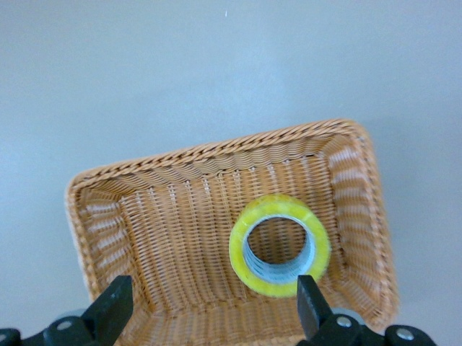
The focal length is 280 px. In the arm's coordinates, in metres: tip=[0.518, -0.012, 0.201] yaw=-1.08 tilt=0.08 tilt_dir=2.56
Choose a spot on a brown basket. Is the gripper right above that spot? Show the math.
Brown basket: at (153, 219)
Where the gripper would land: (236, 205)
Offset right in the picture ≈ -0.110 m
Offset up in the picture ≈ -0.018 m
Picture right, in the arm's axes = (cos(yaw), sin(yaw)) = (cos(-1.08), sin(-1.08)) = (0.471, -0.882)
Picture up, in the arm's axes = (-sin(yaw), cos(yaw)) = (0.882, 0.471)
Move = offset right × picture right + offset up × picture up = -0.110 × (0.471, -0.882) + (-0.018) × (0.882, 0.471) = (-0.068, 0.089) m
Goal = tip + move = (0.518, -0.012) + (-0.068, 0.089) = (0.450, 0.077) m
Length of the move = √((-0.068)² + 0.089²) = 0.112 m
Lined up (within 0.02 m)? 0.112 ≥ 0.02, so no
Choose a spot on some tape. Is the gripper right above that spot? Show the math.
Tape: at (273, 280)
Where the gripper would land: (236, 205)
Offset right in the picture ≈ 0.042 m
Offset up in the picture ≈ -0.066 m
Picture right, in the arm's axes = (cos(yaw), sin(yaw)) = (cos(-1.08), sin(-1.08)) = (0.471, -0.882)
Picture up, in the arm's axes = (-sin(yaw), cos(yaw)) = (0.882, 0.471)
Move = offset right × picture right + offset up × picture up = 0.042 × (0.471, -0.882) + (-0.066) × (0.882, 0.471) = (-0.038, -0.068) m
Goal = tip + move = (0.518, -0.012) + (-0.038, -0.068) = (0.480, -0.080) m
Length of the move = √((-0.038)² + (-0.068)²) = 0.078 m
Lined up (within 0.02 m)? 0.078 ≥ 0.02, so no
